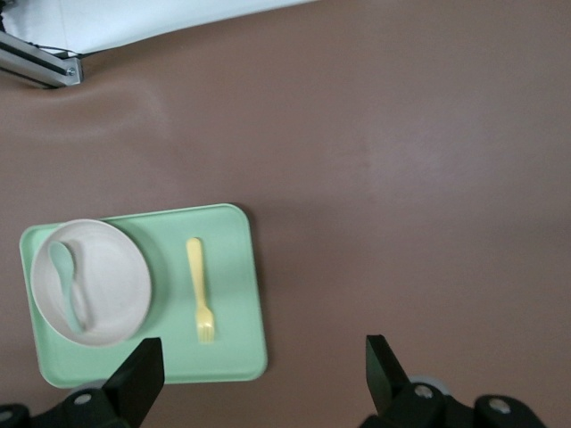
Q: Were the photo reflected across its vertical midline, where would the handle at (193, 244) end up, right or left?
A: right
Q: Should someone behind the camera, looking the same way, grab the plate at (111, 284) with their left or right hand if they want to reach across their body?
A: right
